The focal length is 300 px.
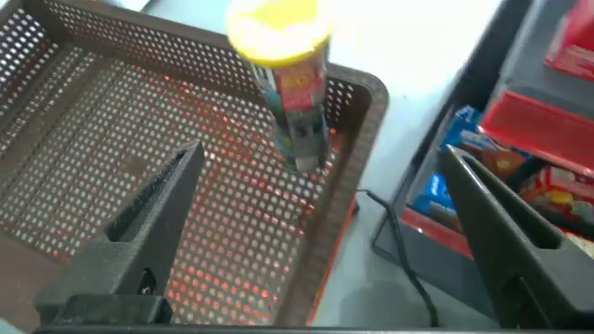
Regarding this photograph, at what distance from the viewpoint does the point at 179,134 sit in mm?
432

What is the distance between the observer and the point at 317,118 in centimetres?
26.2

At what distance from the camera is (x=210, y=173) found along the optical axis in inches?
16.29

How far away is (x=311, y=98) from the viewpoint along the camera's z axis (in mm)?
232

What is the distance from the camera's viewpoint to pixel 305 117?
0.251m
